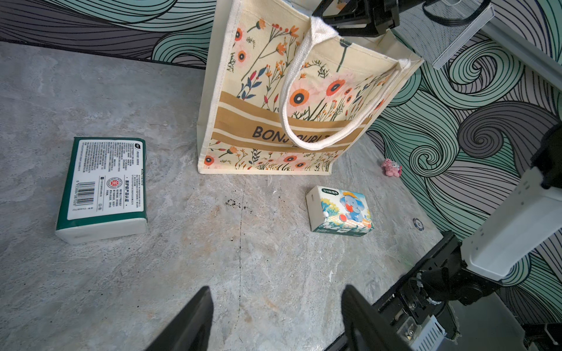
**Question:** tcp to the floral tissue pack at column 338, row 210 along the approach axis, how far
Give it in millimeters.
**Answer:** Close to 294 millimeters.

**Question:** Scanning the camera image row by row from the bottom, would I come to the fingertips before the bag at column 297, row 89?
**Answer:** Yes.

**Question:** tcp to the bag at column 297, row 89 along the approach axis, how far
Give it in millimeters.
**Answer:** Close to 255 millimeters.

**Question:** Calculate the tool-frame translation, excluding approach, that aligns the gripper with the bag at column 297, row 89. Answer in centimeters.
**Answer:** The in-plane displacement from the gripper axis to the bag at column 297, row 89 amounts to 3.0 centimeters to the right and 6.7 centimeters up.

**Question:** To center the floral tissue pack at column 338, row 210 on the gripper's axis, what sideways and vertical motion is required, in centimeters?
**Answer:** Go 13.4 centimeters to the right and 16.3 centimeters down.

